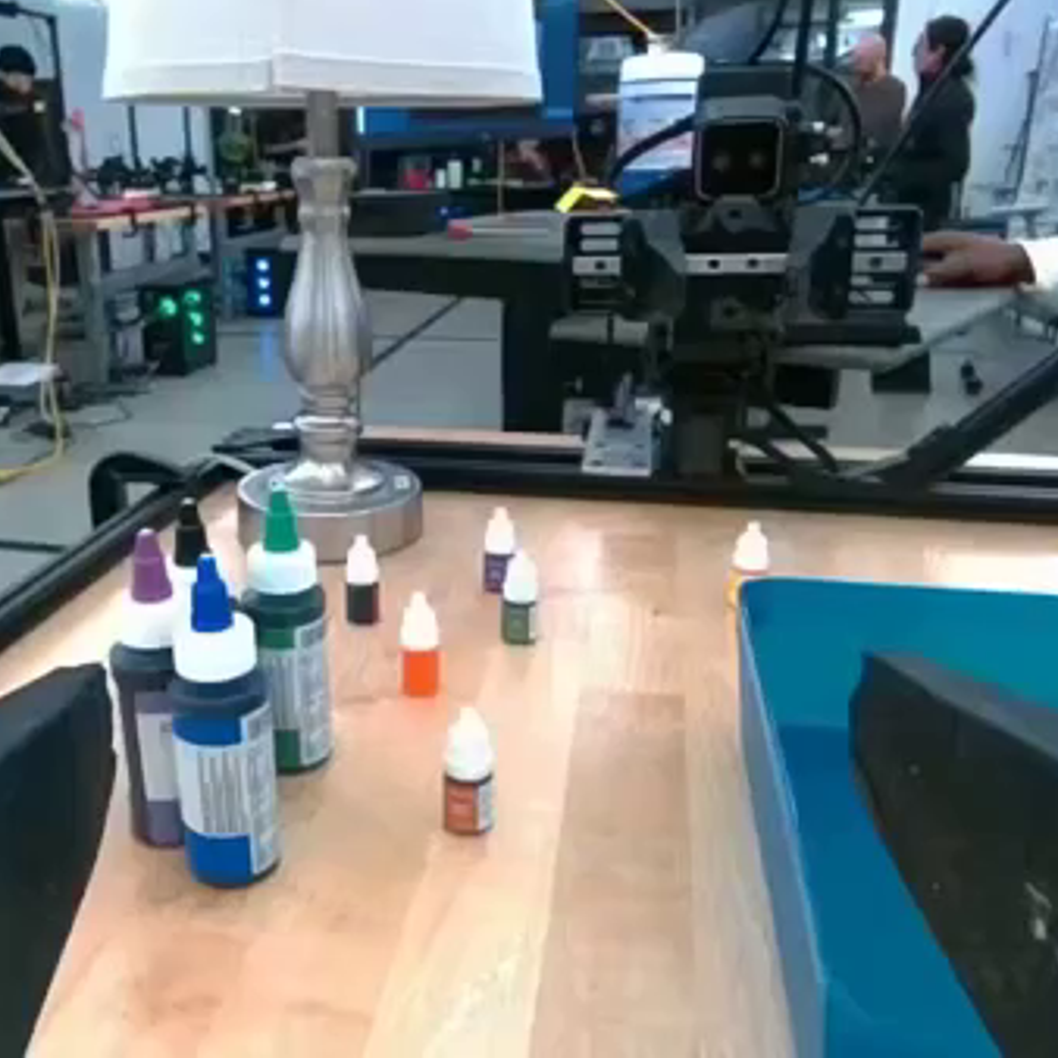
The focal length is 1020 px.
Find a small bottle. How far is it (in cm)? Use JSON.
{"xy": [467, 755], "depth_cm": 38.3}
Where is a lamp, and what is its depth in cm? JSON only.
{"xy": [320, 23], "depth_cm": 47.3}
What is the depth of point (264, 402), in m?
3.910
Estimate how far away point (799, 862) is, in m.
0.270
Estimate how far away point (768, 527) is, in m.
0.671
